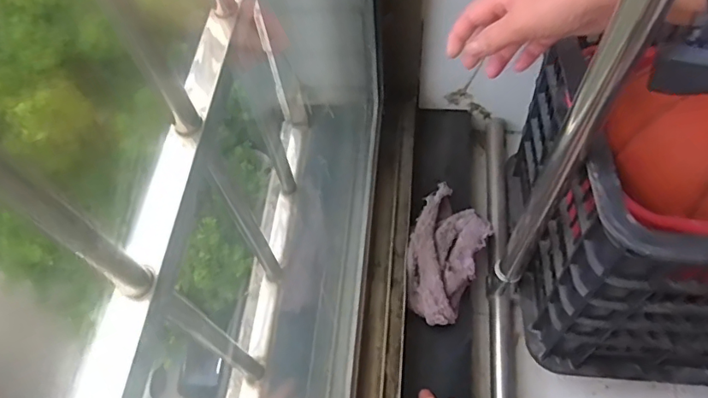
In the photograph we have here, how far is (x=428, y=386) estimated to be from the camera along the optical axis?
1.805 feet

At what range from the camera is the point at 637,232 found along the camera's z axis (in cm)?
33.4

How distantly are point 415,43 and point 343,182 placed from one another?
0.639 ft

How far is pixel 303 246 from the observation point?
0.629 metres

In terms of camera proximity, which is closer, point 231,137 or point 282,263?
point 231,137

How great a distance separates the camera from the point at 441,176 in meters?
0.672

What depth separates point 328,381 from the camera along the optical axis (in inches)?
20.92

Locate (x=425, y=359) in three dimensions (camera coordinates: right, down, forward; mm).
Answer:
(80, 180, 562)

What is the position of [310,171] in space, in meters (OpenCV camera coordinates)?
(-0.058, -0.038, 0.680)

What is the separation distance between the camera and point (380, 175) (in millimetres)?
656

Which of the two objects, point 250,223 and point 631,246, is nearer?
point 631,246

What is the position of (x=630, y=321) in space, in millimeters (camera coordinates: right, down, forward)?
(239, 106, 435)

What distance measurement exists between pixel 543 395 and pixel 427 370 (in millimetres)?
138

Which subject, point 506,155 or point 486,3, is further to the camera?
point 506,155

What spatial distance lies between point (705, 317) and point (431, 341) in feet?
0.863

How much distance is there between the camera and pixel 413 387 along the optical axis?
1.803ft

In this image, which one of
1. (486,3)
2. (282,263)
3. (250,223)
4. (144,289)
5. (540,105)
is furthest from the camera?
(282,263)

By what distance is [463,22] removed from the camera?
420 mm

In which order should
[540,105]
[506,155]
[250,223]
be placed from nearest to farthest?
1. [250,223]
2. [540,105]
3. [506,155]

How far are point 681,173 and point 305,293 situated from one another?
0.397 metres

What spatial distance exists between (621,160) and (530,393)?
0.283 metres

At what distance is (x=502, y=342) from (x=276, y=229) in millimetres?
311

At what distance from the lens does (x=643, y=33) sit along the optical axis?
0.884 feet
